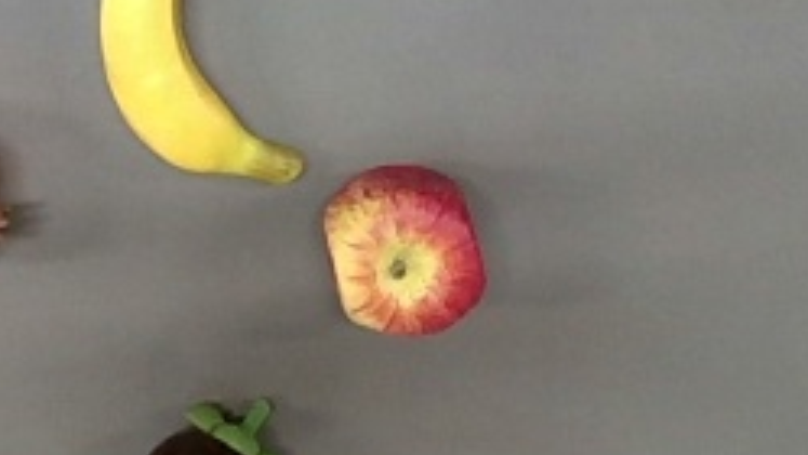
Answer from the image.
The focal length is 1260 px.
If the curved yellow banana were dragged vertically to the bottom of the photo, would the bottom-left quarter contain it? Yes
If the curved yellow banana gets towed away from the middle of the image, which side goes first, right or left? Left
